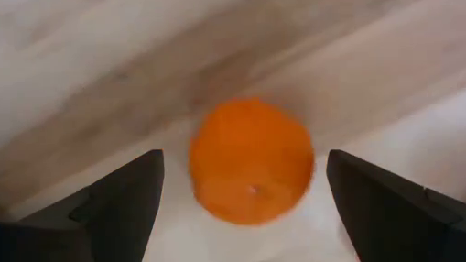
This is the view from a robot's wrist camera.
Q1. Are my fingertips within 0.04 m of the small orange fruit at x=249, y=161?
A1. Yep

